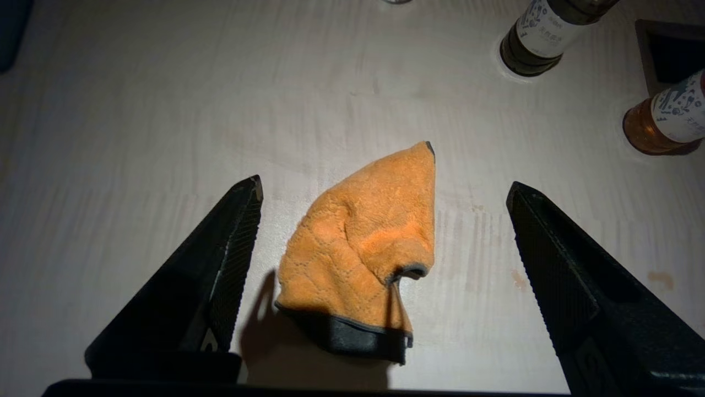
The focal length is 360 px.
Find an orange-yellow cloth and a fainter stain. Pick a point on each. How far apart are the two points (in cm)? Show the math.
Orange-yellow cloth: at (361, 243), depth ≈ 31.3 cm
Fainter stain: at (659, 277), depth ≈ 39.4 cm
Gap across the image ≈ 33.7 cm
Depth gap = 39.4 - 31.3 = 8.1 cm
Straight-line distance = sqrt(gap across the image^2 + depth gap^2) = sqrt(33.7^2 + 8.1^2) = 34.7 cm
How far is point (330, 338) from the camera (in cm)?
31.4
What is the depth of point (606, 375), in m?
0.07
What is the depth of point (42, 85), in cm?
36.3
